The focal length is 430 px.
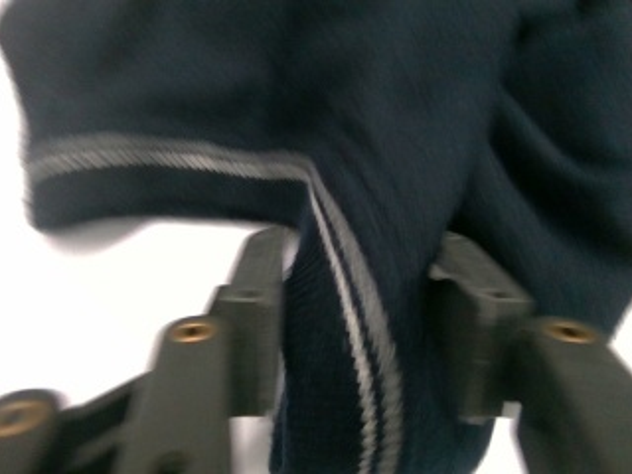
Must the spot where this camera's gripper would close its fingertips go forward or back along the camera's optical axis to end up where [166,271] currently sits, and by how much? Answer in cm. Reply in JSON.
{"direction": "forward", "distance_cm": 2.9}

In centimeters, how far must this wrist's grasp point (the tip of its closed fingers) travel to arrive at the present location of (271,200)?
3.6

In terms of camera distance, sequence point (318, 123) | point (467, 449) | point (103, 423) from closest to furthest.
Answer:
1. point (103, 423)
2. point (467, 449)
3. point (318, 123)

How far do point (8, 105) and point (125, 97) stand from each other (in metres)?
0.073

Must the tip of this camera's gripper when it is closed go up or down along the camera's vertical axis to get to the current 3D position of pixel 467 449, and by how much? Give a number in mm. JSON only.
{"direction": "down", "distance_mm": 42}

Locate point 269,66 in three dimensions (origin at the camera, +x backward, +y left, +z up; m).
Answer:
(-0.140, 0.015, 0.056)

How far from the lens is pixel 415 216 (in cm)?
9.6

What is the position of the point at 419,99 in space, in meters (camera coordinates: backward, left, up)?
(-0.114, -0.027, 0.036)

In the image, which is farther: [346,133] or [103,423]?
[346,133]

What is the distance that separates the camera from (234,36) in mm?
140

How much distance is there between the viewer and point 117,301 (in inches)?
5.27

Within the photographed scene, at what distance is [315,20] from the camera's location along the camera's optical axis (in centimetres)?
13.5

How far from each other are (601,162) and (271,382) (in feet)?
0.419

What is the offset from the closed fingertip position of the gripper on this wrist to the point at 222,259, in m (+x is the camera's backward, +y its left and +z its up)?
(-0.028, 0.039, 0.000)

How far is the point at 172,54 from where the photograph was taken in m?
0.135

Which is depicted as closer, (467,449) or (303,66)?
(467,449)

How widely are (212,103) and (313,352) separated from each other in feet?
0.280

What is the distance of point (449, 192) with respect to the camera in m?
0.106

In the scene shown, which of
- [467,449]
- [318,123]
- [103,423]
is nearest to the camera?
[103,423]

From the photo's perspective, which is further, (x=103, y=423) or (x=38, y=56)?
(x=38, y=56)

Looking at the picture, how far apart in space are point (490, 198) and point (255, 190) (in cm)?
7.0

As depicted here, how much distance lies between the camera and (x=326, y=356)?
0.089 metres

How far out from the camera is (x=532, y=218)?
128mm

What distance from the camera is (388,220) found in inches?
3.70

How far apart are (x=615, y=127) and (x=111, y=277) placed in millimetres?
171

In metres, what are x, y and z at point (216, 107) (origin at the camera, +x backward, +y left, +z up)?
(-0.134, 0.032, 0.041)

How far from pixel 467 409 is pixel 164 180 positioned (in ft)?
0.339
